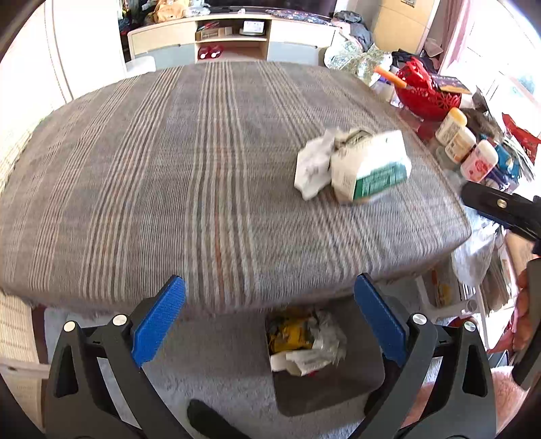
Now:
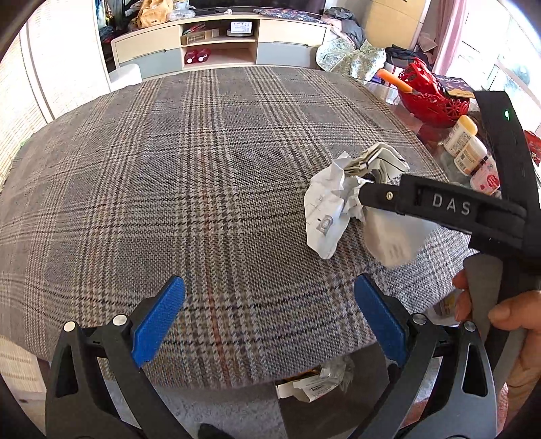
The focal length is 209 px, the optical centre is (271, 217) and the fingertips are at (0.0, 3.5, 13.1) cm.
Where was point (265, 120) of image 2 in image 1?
[271, 101]
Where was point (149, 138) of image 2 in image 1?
[172, 111]
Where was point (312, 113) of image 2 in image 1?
[311, 99]
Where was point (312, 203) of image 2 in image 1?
[304, 157]
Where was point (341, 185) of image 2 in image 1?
[329, 148]
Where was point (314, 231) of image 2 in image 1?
[302, 177]
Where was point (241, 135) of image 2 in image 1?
[250, 110]
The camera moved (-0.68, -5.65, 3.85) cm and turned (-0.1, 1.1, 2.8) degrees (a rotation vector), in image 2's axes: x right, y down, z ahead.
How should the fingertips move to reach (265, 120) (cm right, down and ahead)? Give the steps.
In image 1: (271, 101)
Lens distortion: too large to triangulate
Estimated depth: about 26.9 cm
Right of the camera: about -0.8 cm
Down from the camera: about -13.6 cm
Offset = (right, down, depth) - fingertips = (-0.8, -13.6, 26.9) - (0.0, 3.5, 13.1) = (-0.8, -17.1, 13.8) cm
Between the fingers? no
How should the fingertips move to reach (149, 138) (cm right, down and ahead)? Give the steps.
In image 1: (172, 111)
Lens distortion: too large to triangulate
Estimated depth: about 23.1 cm
Right of the camera: about -16.4 cm
Down from the camera: about -10.6 cm
Offset = (right, down, depth) - fingertips = (-16.4, -10.6, 23.1) - (0.0, 3.5, 13.1) = (-16.4, -14.1, 10.0) cm
Between the fingers? no
